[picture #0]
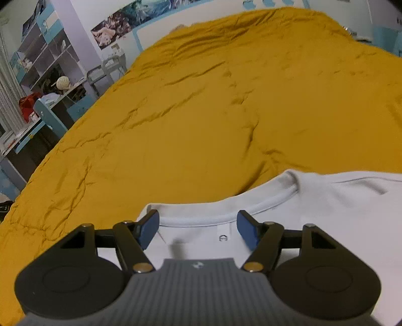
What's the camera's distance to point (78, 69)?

1.57 m

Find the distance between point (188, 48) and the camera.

1.09 m

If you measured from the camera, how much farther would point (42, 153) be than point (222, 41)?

1.02 m

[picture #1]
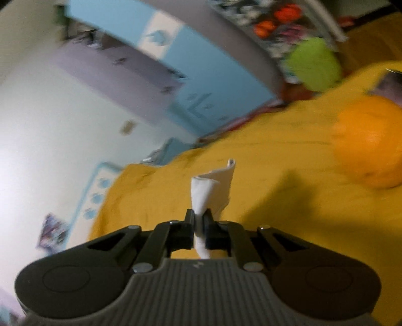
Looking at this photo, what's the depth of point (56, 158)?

1.47 m

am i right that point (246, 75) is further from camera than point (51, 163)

no

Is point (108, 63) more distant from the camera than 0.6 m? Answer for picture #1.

yes

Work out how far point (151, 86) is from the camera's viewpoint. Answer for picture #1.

1.54 m

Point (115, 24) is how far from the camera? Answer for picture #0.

1.40 m

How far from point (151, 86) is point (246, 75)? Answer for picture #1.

0.87 m

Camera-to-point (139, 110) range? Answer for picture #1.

1.50 m

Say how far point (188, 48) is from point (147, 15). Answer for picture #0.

0.87 m

